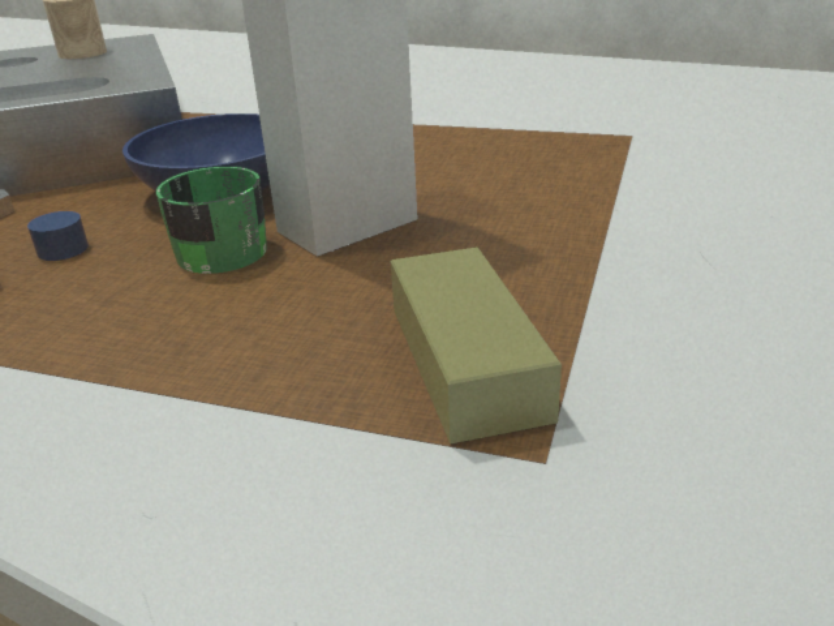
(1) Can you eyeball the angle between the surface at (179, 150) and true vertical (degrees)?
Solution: 36°
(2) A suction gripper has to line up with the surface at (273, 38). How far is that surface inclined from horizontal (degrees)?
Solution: 90°
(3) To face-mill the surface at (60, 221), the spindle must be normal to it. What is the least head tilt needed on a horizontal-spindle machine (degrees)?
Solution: 89°
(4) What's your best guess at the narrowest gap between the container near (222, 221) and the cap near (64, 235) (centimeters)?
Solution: 4.8 cm
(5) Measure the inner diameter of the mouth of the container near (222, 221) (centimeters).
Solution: 4.4 cm
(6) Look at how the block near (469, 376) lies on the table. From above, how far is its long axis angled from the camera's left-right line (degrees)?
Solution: 77°
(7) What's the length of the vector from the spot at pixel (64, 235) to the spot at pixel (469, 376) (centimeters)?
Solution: 23.8 cm
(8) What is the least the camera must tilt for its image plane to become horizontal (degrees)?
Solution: 59°
